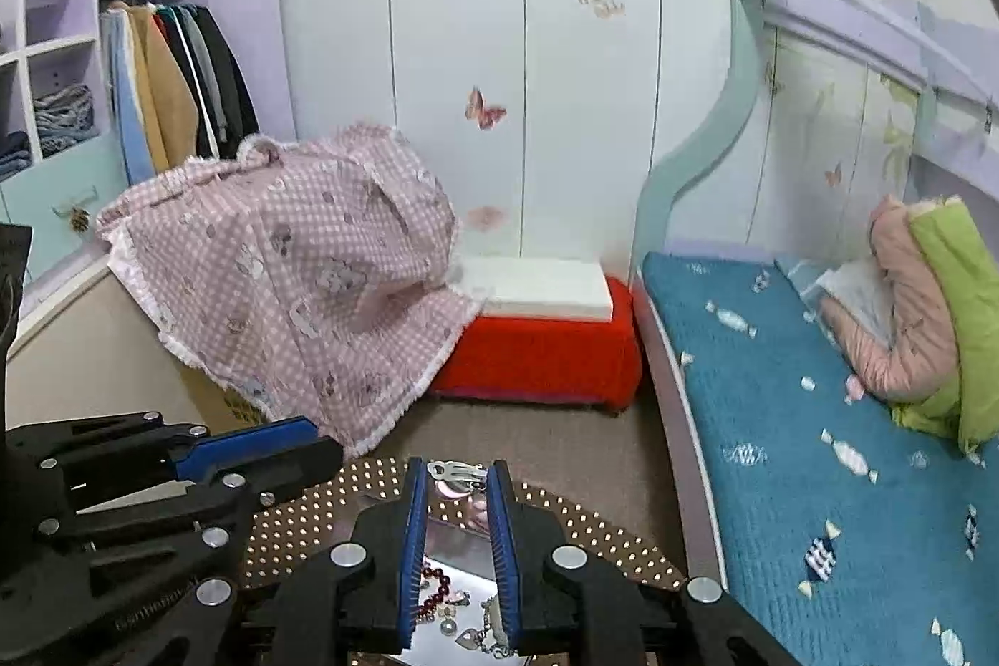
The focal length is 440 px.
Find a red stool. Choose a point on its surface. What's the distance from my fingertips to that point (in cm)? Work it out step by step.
Where the fingertips would meet: at (458, 484), depth ≈ 12.9 cm
Red stool: at (542, 348), depth ≈ 123.1 cm
Ahead = object depth − fingertip depth = 123.1 − 12.9 = 110.2 cm
Right of the fingertips ≈ 24.5 cm
Down from the fingertips ≈ -7.6 cm
Total distance = √(ahead² + right² + down²) = √(110.2² + 24.5² + (-7.6)²) = 113.1 cm
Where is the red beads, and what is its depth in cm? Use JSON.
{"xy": [438, 595], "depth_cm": 27.9}
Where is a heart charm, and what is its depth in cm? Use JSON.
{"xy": [468, 638], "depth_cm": 25.5}
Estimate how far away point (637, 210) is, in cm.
127.0
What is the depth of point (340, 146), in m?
1.036
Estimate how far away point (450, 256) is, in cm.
118.3
